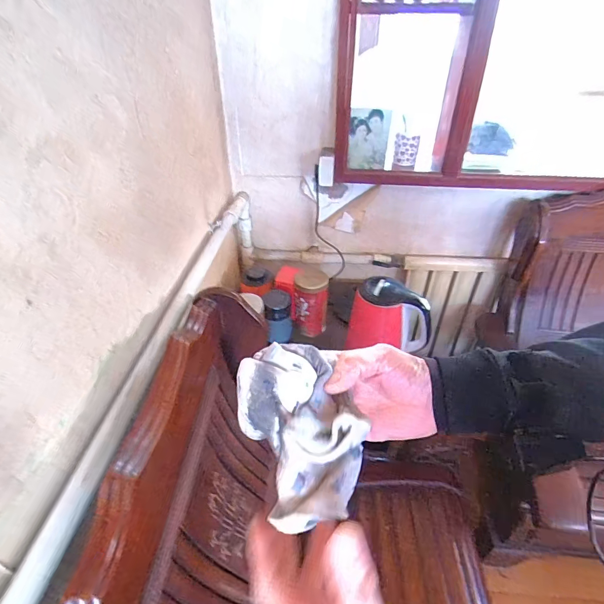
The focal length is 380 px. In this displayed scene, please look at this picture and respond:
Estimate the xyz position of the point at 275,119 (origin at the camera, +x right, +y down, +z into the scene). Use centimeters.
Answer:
(-7.8, -53.3, 111.3)

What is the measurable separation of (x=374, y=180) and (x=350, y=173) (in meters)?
0.078

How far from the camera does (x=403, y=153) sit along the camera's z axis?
47.85 inches

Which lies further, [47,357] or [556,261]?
[556,261]

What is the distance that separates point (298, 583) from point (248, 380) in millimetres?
158

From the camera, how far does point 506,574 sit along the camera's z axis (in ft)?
3.998

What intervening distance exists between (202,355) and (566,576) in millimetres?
1380

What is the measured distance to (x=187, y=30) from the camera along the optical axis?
2.610 ft

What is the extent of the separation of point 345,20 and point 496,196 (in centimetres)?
66.8

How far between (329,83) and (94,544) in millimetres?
1107

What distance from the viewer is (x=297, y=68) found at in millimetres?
1030

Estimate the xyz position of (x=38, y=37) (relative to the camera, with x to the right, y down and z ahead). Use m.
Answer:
(-0.287, -0.289, 0.423)

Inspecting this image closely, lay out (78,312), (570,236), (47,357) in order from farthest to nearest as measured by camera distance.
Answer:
(570,236), (78,312), (47,357)

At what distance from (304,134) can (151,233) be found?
0.648 m

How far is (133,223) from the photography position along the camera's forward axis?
64.9 cm

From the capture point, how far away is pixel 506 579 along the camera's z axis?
1208 millimetres

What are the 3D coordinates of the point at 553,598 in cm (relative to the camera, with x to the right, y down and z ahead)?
(78.6, 92.6, 116.6)

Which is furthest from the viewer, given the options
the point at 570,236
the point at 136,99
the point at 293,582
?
the point at 570,236

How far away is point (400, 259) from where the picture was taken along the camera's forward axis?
138.6 cm

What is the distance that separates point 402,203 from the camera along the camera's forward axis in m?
1.231

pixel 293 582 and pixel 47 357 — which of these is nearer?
pixel 293 582

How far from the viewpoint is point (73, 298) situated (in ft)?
1.659

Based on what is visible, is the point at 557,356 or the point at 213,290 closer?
the point at 557,356
